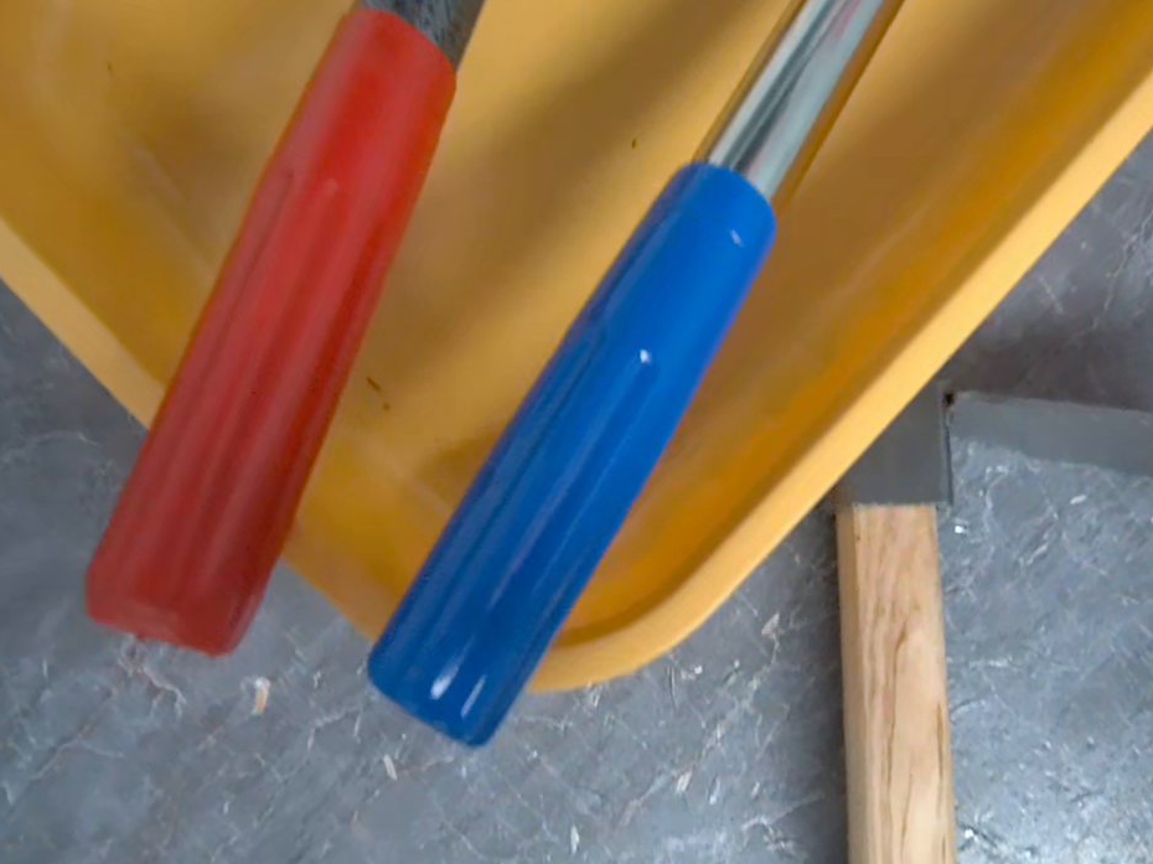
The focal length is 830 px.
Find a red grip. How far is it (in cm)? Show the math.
Location: (206, 508)
Opposite edges: (152, 639), (410, 26)
Size in pixels = √((410 - 152)² + (639 - 26)²) = 665 px
Real size ≈ 11.3 cm
Distance from the camera = focal length · real size / size in pixels = 830 · 11.3 / 665 = 14.1 cm
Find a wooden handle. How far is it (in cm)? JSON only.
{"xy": [893, 606], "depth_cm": 20.4}
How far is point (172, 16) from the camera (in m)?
0.230
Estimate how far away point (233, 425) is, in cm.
13.5
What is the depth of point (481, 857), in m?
0.226
